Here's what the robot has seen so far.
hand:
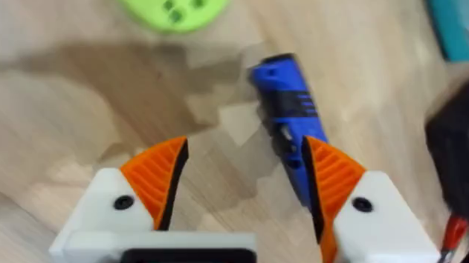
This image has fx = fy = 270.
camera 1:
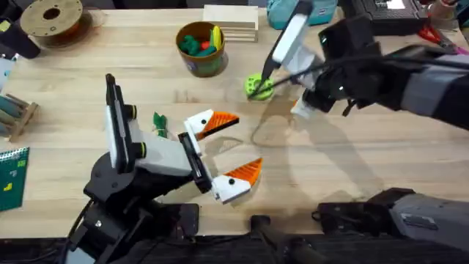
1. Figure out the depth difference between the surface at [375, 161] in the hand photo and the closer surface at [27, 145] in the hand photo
17.1 centimetres.
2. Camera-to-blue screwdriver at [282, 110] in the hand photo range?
23.1 centimetres.
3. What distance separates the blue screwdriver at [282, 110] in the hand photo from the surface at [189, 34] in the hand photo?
9.8 centimetres.
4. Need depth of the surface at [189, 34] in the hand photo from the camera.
21.2 centimetres.
